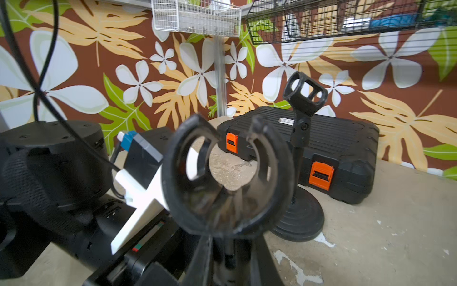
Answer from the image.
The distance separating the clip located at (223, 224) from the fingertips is 4.1 centimeters.
